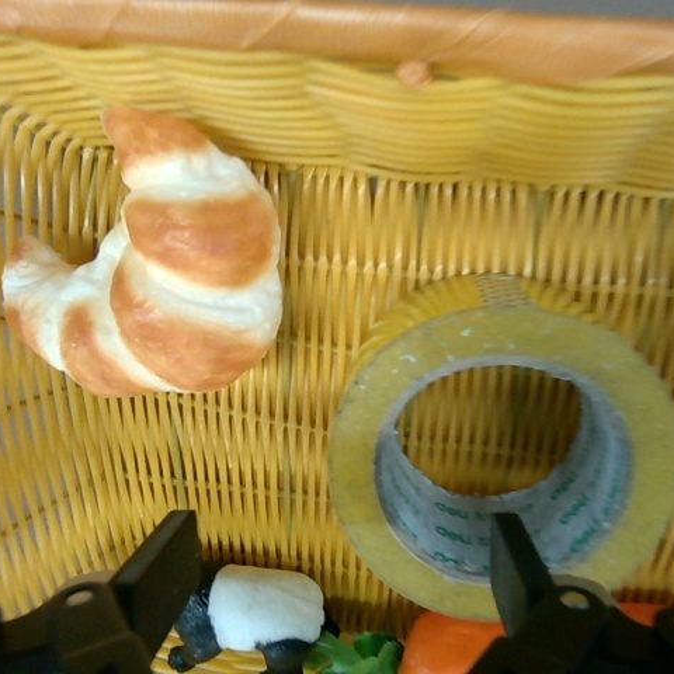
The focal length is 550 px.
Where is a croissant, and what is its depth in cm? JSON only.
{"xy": [164, 295], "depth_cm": 16.0}
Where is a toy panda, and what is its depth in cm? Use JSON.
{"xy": [261, 610], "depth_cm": 22.0}
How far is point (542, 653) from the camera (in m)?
0.09
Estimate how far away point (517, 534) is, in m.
0.14
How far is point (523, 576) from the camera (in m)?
0.12
